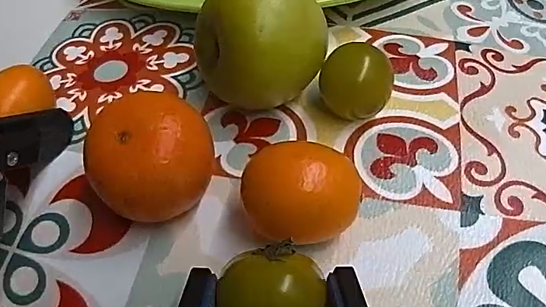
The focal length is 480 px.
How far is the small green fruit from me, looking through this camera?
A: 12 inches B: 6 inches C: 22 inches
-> B
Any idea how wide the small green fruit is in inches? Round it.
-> 1 inch.
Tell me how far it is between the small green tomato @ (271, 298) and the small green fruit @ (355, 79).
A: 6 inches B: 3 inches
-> B
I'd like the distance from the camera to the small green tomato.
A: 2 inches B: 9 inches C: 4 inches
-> C
